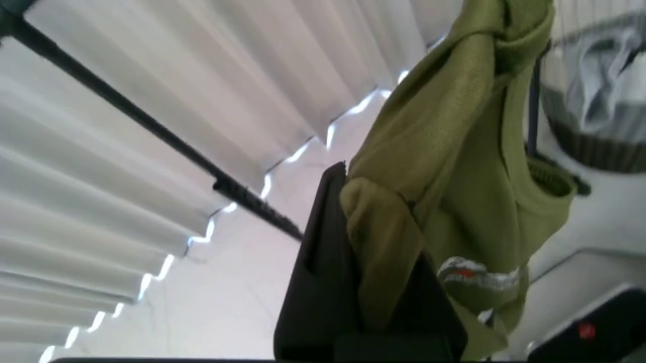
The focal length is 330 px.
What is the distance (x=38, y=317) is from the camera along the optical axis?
1.610 m

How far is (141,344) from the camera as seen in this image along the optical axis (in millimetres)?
1567

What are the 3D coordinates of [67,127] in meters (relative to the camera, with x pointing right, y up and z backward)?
(-0.899, 0.200, -1.143)

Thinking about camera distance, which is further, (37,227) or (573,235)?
(37,227)

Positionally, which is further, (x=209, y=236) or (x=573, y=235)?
(x=209, y=236)

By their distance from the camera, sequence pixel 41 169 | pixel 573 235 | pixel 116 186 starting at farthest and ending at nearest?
pixel 116 186
pixel 41 169
pixel 573 235

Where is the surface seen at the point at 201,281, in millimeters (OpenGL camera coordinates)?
(-580, -471, -1575)

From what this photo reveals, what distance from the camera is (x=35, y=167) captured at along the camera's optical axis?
1145mm

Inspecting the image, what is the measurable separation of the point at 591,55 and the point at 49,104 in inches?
58.64

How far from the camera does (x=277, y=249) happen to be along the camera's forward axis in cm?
145.7

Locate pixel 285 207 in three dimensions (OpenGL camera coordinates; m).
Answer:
(-0.175, -0.110, -1.560)

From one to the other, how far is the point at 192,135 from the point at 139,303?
98.7cm

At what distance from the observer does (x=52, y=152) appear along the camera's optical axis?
115.1cm

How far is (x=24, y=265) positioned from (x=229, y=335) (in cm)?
88.7

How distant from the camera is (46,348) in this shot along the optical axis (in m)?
1.826

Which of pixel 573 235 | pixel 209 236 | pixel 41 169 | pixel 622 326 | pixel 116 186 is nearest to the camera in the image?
pixel 622 326

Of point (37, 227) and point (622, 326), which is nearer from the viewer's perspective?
point (622, 326)

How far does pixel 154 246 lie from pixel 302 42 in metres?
1.171

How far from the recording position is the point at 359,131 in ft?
5.113

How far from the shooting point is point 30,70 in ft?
3.201

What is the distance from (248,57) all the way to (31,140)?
0.792 meters

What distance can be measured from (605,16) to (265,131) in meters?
1.230

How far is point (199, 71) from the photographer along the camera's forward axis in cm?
121.5
